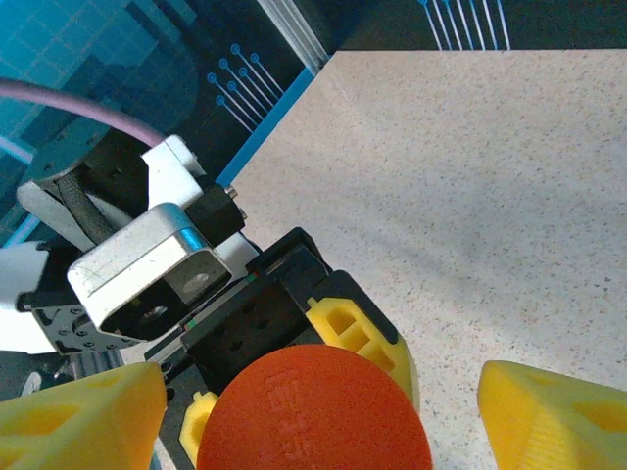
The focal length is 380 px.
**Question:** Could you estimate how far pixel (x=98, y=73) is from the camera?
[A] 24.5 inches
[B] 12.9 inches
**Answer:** A

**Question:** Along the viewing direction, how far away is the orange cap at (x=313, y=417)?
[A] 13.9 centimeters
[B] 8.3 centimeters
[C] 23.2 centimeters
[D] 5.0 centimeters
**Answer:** B

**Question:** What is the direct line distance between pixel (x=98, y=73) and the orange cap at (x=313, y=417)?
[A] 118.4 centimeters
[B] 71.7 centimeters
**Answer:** B

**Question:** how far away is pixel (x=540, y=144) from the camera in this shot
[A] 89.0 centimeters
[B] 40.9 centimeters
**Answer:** B

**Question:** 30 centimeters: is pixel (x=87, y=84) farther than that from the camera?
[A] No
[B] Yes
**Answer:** B

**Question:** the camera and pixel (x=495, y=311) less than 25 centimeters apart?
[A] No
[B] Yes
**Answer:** A

